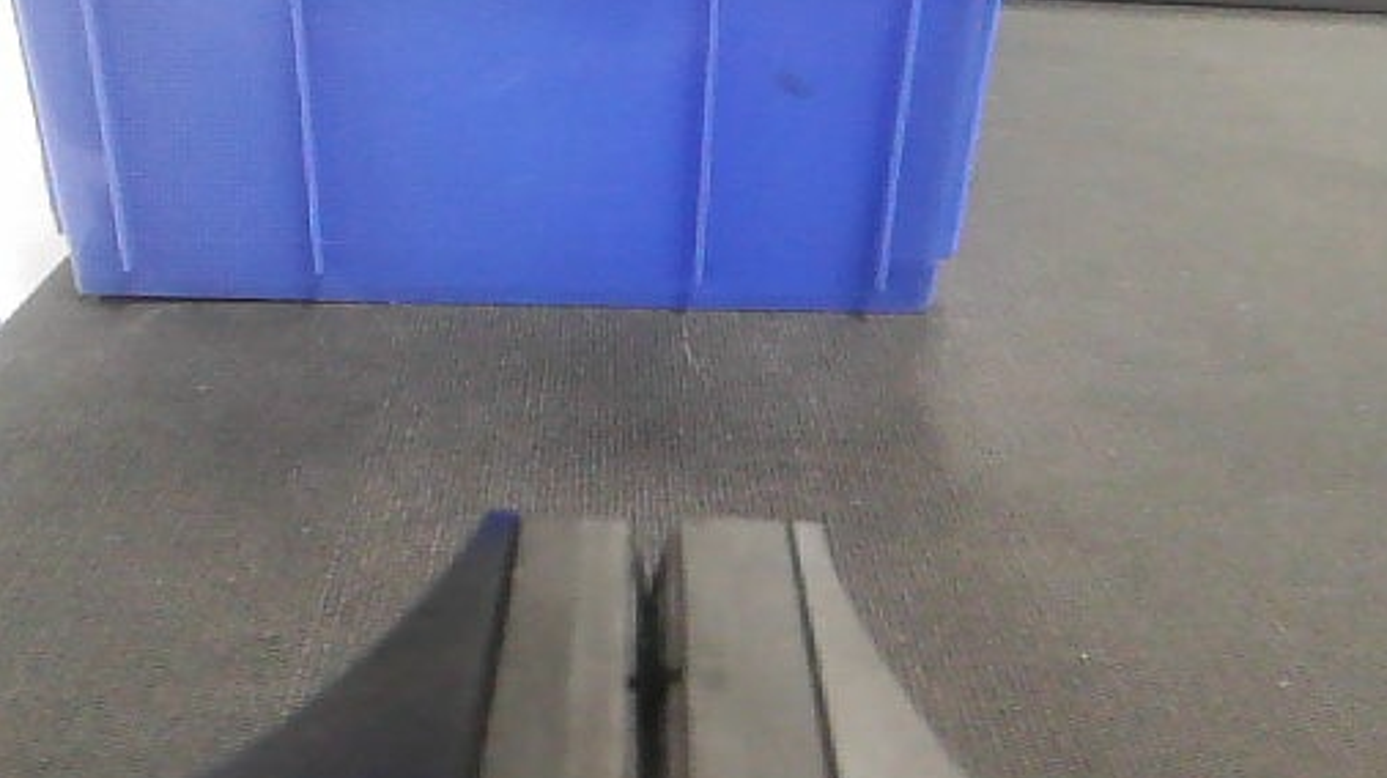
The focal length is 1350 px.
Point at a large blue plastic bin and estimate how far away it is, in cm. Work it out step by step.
Position in the image: (500, 26)
Edges: (16, 11), (997, 30)
Apparent size = sqrt((997 - 16)**2 + (30 - 11)**2) = 981 px
Physical size ~ 31.8 cm
Distance from the camera = focal length * physical size / apparent size = 1350 * 31.8 / 981 = 43.8 cm
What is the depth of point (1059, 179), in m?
0.658
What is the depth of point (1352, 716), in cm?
31.2
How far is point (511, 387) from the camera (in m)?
0.437
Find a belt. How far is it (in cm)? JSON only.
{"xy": [1201, 488], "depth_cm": 40.0}
